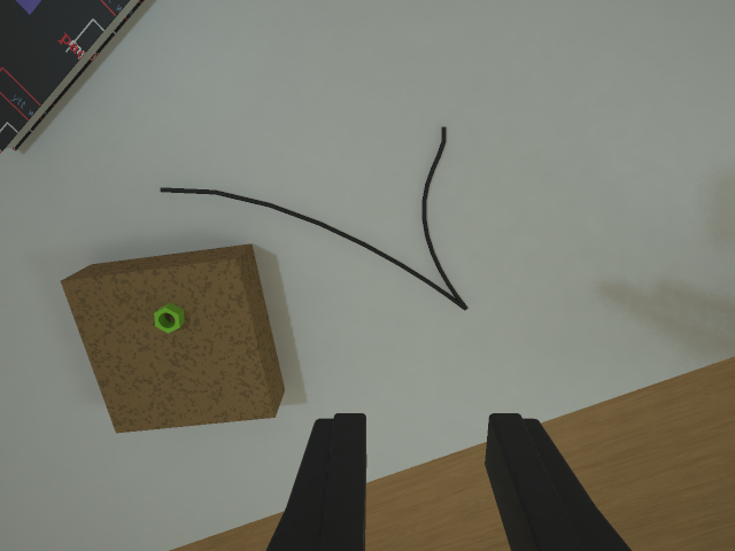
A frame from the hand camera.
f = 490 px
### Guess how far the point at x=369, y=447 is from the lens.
0.401 m.

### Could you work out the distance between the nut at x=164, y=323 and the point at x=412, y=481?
1.096 m.

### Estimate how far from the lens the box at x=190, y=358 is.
0.338 m.

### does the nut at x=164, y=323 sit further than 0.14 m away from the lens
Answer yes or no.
Yes.

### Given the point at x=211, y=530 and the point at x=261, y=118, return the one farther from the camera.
The point at x=211, y=530.

